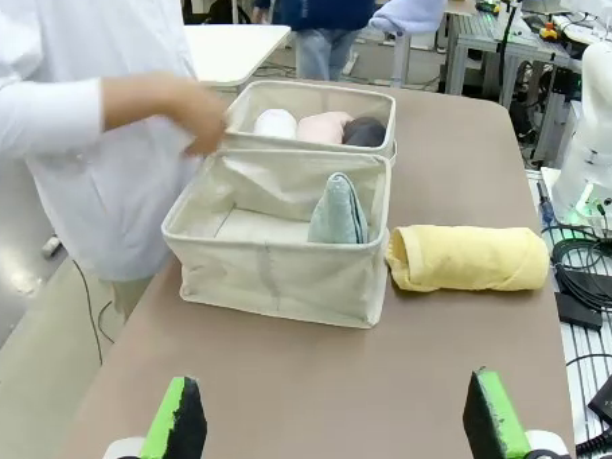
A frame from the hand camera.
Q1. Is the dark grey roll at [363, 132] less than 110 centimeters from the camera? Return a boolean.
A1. True

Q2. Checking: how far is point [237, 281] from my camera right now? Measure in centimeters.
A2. 62.0 centimeters.

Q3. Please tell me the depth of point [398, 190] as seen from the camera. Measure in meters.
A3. 0.868 meters.

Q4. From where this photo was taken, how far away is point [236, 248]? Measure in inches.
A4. 22.7 inches.

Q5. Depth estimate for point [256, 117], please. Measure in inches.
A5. 36.6 inches.

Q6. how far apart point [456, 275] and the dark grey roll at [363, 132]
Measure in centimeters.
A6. 33.4 centimeters.

